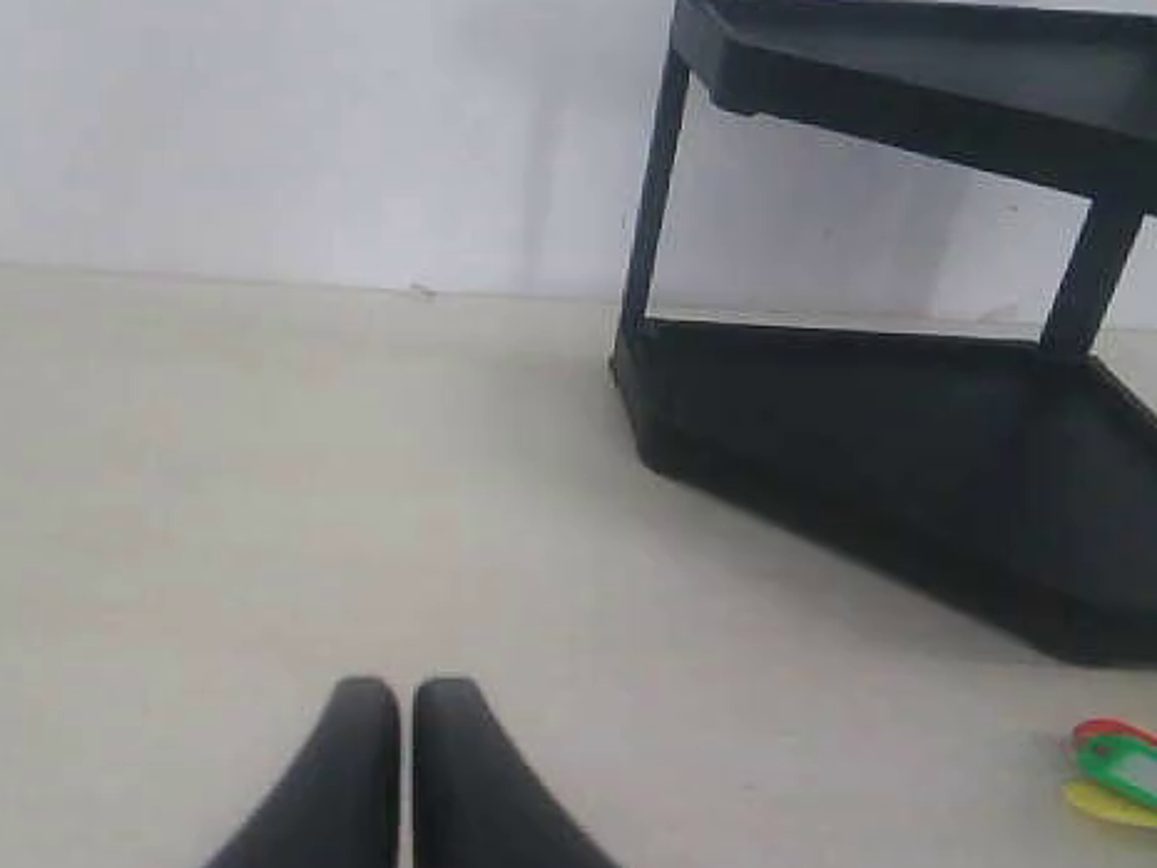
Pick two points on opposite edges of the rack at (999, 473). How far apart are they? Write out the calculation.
Real size ≈ 24.2 cm
Edges: (914, 3), (914, 583)
Size in pixels = 583 - 3 = 580 px
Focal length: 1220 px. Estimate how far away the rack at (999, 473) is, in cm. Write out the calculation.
Distance from the camera = focal length · real size / size in pixels = 1220 · 24.2 / 580 = 50.9 cm
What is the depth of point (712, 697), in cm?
41.4
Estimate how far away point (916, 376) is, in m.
0.603
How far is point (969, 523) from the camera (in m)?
0.481
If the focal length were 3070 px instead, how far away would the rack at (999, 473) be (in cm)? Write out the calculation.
Distance from the camera = focal length · real size / size in pixels = 3070 · 24.2 / 580 = 128.1 cm
